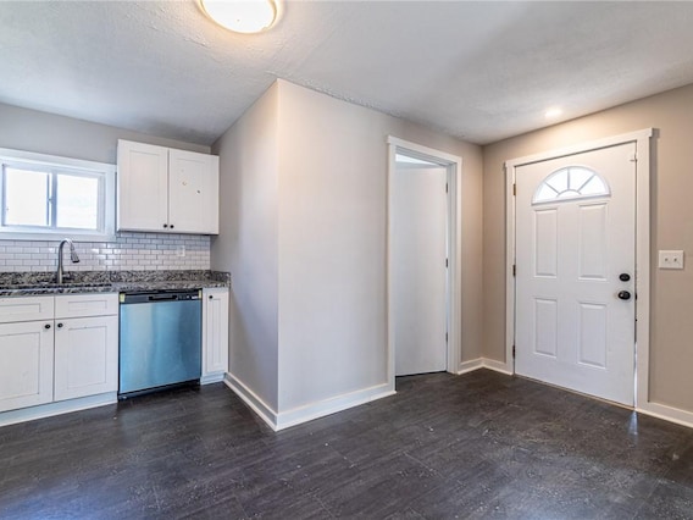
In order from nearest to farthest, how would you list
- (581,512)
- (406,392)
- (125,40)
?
(581,512), (125,40), (406,392)

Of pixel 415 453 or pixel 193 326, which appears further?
pixel 193 326

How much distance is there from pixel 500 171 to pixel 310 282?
2.41m

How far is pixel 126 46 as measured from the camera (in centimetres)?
192

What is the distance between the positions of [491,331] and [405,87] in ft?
8.41

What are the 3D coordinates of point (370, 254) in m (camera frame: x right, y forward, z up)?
(0.19, 2.76, 0.04)

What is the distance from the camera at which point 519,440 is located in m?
2.19

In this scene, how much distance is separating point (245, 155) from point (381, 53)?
134cm

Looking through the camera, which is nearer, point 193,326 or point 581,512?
point 581,512

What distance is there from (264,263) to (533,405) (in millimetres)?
2366

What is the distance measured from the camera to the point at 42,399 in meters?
2.31

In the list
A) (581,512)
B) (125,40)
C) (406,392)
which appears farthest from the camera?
(406,392)

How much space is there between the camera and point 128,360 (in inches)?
104

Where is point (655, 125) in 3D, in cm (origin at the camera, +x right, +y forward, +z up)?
(226, 260, 99)

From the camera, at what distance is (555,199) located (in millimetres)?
3143

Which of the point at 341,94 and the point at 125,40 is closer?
the point at 125,40

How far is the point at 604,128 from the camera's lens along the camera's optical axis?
2.85 metres

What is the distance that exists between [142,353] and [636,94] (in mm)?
4287

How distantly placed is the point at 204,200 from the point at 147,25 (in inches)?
68.0

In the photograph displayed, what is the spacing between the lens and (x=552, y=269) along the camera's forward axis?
317cm

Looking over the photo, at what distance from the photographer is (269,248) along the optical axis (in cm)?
241

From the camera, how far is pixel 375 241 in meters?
2.79

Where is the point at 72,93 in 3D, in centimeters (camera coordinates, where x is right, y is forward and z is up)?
(-204, 244, 124)
